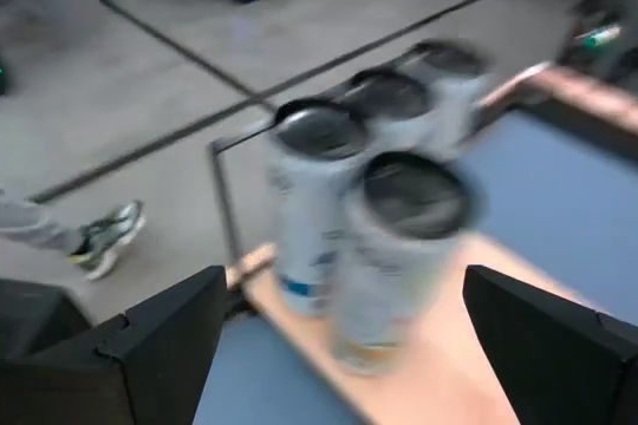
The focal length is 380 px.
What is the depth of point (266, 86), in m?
2.04
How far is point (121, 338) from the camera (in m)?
0.06
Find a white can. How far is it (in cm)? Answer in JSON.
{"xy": [444, 63], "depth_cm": 26.2}
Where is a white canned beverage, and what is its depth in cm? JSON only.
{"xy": [319, 133], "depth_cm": 19.9}
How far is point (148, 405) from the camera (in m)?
0.07
